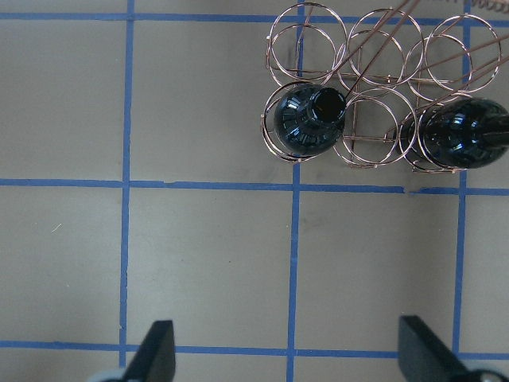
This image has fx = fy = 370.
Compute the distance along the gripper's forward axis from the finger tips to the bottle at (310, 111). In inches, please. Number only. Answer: 4.9
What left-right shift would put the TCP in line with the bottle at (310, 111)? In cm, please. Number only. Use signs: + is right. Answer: +2.8
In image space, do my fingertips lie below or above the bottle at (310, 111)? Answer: below
